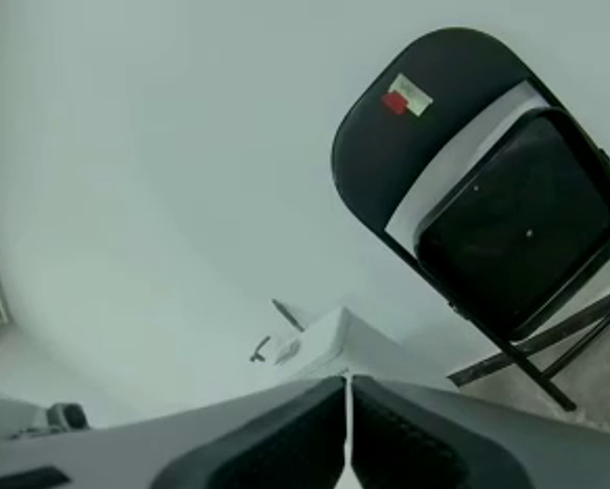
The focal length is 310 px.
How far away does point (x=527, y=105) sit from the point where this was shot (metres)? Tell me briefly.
The distance between the lens and point (x=527, y=105) is 0.528 metres.
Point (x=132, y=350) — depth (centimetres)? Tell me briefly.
From where the picture was taken, point (x=132, y=350) is about 167.0 centimetres away.
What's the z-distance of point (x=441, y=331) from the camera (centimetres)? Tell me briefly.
The camera is separated from point (x=441, y=331) by 96.8 centimetres.
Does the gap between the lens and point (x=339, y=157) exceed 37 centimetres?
Yes.
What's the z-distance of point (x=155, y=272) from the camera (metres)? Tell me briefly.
The range from the camera to point (x=155, y=272) is 1.197 metres.
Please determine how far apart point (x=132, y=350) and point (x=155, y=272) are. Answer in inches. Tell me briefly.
The direct distance between point (x=132, y=350) and point (x=155, y=272) works out to 30.8 inches.
